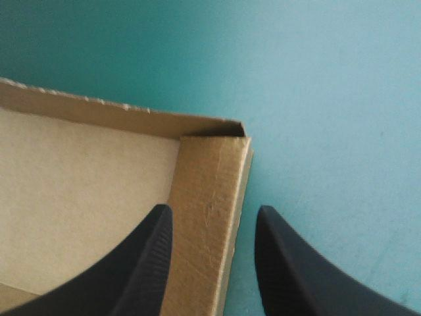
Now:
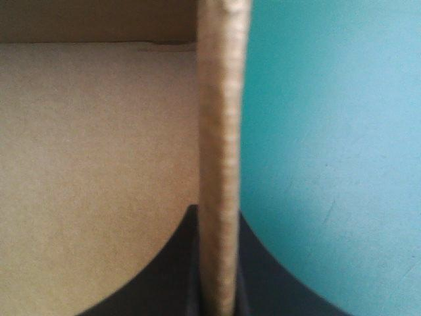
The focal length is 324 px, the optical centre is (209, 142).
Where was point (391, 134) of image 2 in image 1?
[256, 95]
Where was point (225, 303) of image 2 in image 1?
moved
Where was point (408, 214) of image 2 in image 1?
[274, 175]
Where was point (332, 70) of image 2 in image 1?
[196, 28]
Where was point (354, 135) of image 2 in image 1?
[222, 99]
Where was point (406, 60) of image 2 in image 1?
[268, 14]
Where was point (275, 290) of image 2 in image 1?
on the gripper
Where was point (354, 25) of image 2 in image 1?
out of view
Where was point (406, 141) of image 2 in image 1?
[270, 101]
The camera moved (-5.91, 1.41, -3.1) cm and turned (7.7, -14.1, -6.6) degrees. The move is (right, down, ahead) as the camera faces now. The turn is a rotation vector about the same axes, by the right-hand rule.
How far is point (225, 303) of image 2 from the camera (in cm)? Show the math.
Match in image 1: it moved, so can't triangulate
Estimated depth ~ 8.0 cm
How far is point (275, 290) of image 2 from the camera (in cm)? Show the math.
Match in image 1: it moves with the camera, so can't triangulate
Estimated depth ~ 6.9 cm
